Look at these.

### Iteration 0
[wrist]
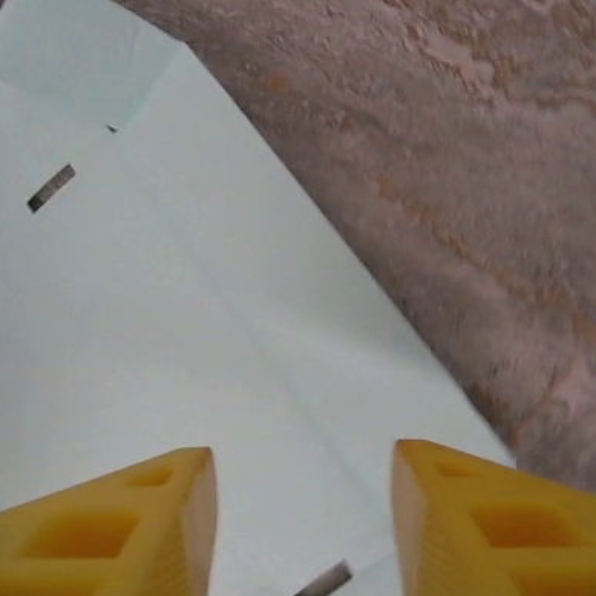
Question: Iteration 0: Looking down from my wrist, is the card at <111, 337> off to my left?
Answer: Yes.


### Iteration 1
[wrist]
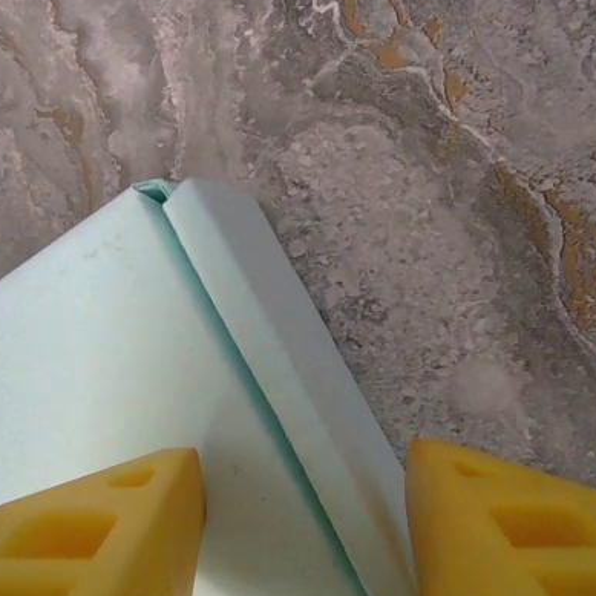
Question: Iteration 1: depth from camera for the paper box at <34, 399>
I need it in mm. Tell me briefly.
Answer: Roughly 102 millimeters.

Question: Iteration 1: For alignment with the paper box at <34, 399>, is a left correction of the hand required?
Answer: Yes.

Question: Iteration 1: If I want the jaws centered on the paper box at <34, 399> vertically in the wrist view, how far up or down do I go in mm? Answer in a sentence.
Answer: Nudge it 4 millimeters up.

